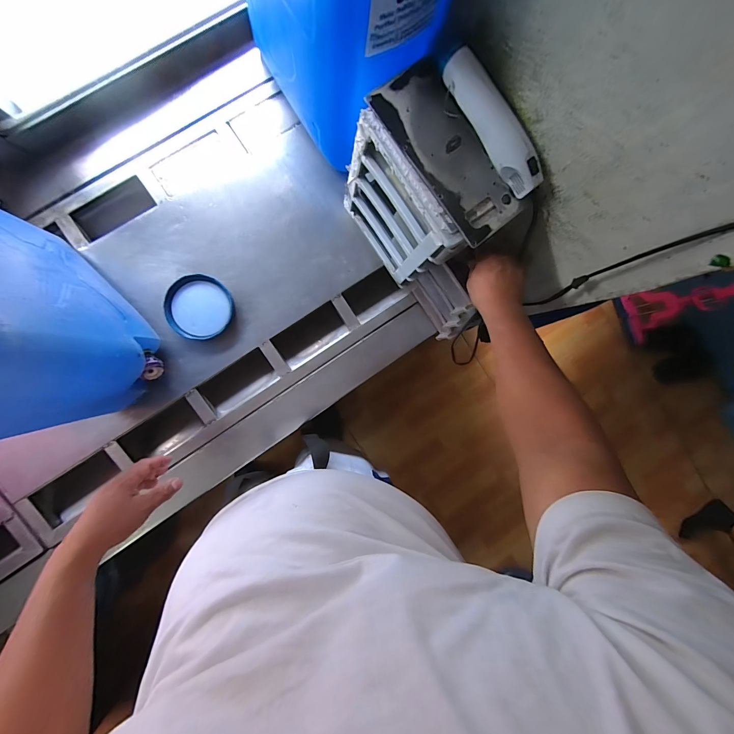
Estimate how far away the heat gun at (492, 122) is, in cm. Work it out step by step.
Opposite edges: (452, 53), (534, 189)
Actual span ≈ 20.6 cm
Span in pixels = √((534 − 452)² + (189 − 53)²) = 159 px
Focal length ≈ 330 px
Depth = focal length × actual span ÷ span in pixels = 330 × 20.6 ÷ 159 = 42.8 cm
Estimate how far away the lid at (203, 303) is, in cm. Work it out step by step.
Opposite edges: (163, 307), (235, 307)
Actual span ≈ 14.2 cm
Span in pixels = 235 − 163 = 72 px
Depth = focal length × actual span ÷ span in pixels = 330 × 14.2 ÷ 72 = 65.1 cm
